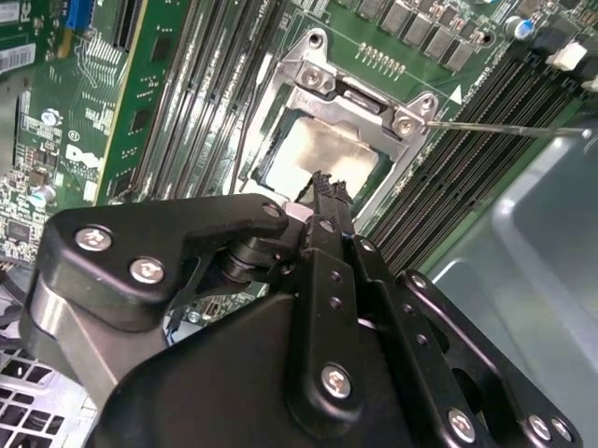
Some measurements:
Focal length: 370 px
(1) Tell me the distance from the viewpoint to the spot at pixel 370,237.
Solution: 20.3 cm.
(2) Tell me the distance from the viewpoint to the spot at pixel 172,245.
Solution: 7.9 cm.
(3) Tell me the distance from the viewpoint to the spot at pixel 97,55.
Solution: 15.3 cm.
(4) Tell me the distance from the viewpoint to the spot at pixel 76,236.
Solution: 6.7 cm.
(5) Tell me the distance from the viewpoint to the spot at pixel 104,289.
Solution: 6.4 cm.
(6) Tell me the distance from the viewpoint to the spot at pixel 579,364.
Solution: 12.7 cm.
